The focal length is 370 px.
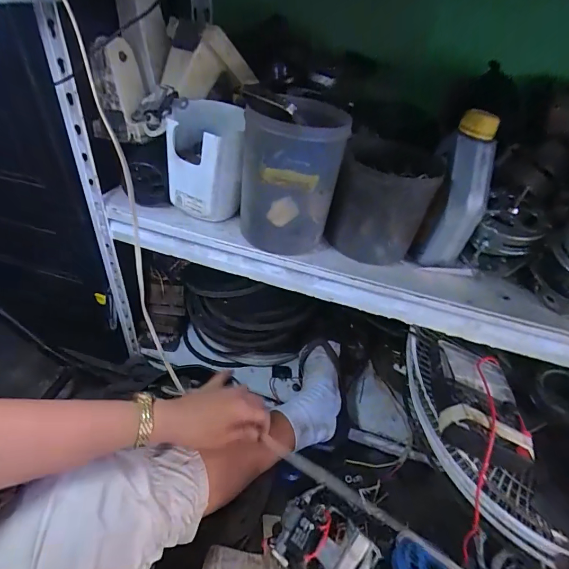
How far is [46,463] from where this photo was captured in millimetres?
331

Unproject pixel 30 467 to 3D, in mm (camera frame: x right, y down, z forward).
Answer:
(-224, 161, 326)

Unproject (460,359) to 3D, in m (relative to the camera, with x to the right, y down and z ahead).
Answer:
(0.230, 0.099, 0.486)

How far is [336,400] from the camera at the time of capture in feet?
2.174

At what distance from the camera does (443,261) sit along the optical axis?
1.771ft

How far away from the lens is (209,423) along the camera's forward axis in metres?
0.422

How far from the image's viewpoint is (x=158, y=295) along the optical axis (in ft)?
2.586

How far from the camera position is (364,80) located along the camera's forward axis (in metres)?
0.688

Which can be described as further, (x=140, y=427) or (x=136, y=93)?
(x=136, y=93)

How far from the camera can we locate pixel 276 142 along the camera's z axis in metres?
0.425

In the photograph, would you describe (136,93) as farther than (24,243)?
No

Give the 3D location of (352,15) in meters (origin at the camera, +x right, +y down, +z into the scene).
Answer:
(0.111, -0.438, 0.602)

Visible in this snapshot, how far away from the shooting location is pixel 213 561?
45.9cm

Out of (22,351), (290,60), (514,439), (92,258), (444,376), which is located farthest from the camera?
(22,351)

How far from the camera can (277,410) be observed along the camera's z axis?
61.4cm

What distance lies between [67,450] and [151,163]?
386mm

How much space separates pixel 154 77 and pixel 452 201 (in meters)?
0.514

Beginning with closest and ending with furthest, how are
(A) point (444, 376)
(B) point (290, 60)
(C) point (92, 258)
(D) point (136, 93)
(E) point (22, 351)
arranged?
(A) point (444, 376)
(D) point (136, 93)
(C) point (92, 258)
(B) point (290, 60)
(E) point (22, 351)

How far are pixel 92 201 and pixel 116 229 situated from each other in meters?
0.053

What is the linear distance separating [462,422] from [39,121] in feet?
2.207

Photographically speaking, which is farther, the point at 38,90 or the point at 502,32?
the point at 502,32

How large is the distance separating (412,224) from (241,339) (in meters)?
0.392

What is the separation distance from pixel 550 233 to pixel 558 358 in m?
0.163
